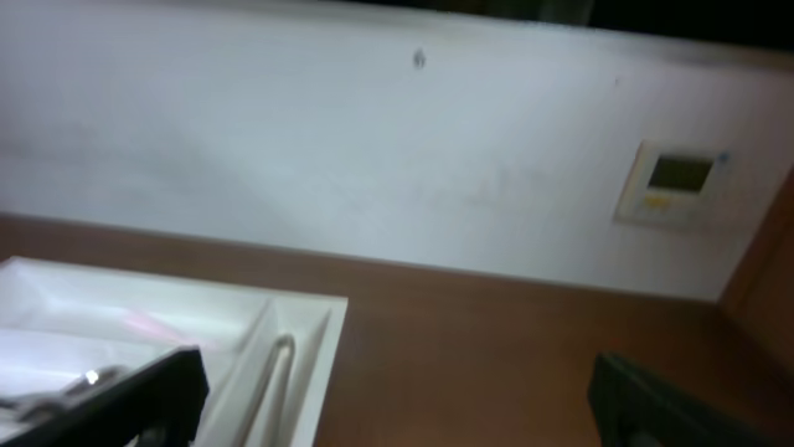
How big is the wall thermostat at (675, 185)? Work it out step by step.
Physical span ≈ 13.8 cm
Opposite edges: (627, 179), (717, 191)
Span in pixels = √((717 - 627)² + (191 - 179)²) = 91 px
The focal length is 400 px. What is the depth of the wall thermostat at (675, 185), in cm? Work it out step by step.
Distance from the camera = focal length · physical span / span in pixels = 400 · 13.8 / 91 = 60.7 cm
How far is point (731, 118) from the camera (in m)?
0.560
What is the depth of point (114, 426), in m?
0.066
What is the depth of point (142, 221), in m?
0.706
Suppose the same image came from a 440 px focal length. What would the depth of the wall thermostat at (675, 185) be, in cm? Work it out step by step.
Distance from the camera = focal length · physical span / span in pixels = 440 · 13.8 / 91 = 66.7 cm
